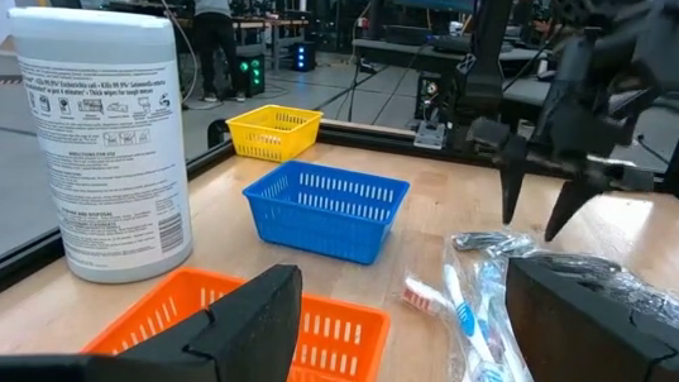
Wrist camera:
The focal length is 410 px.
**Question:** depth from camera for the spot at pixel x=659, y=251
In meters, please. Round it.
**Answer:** 0.47 meters

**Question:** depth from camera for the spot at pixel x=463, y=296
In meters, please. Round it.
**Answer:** 0.33 meters

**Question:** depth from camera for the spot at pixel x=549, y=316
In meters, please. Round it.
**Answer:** 0.08 meters

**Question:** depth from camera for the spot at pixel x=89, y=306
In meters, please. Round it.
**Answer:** 0.34 meters

